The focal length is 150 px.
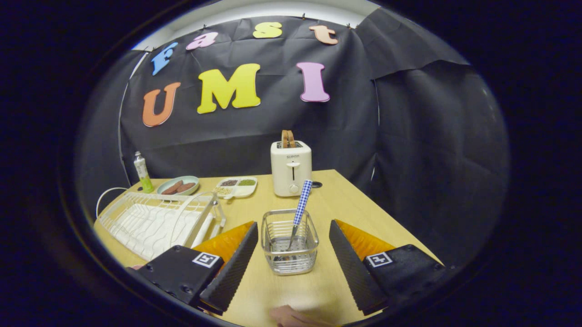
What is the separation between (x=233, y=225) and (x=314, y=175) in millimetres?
444

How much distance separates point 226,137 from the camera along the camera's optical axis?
2.208ft

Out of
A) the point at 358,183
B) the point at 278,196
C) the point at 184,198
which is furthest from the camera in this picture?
the point at 358,183

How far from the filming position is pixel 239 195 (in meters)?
0.46

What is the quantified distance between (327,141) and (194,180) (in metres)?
0.72

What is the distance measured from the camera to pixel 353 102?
750mm

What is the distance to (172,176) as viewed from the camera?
644 millimetres

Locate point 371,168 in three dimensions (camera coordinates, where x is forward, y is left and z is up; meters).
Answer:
(0.906, -0.522, -0.006)

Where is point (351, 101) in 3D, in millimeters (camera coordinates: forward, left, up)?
(746, -336, 457)

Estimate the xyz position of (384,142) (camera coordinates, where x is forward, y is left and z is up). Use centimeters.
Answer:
(75.7, -54.0, 17.1)

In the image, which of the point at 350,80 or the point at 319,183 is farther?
the point at 350,80

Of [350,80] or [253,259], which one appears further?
[350,80]

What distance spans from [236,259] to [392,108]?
36.41 inches

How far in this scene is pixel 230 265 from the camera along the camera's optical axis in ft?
0.22

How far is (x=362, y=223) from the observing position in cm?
31.1

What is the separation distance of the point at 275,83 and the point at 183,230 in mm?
807

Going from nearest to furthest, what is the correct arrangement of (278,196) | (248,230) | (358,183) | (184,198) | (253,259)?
(248,230) → (253,259) → (184,198) → (278,196) → (358,183)

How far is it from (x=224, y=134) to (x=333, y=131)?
1.921ft

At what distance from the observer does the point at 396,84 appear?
1.698 ft

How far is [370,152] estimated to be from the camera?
86.9 cm

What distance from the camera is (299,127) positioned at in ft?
2.43

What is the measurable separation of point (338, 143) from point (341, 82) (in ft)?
1.43

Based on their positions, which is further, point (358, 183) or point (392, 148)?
point (358, 183)
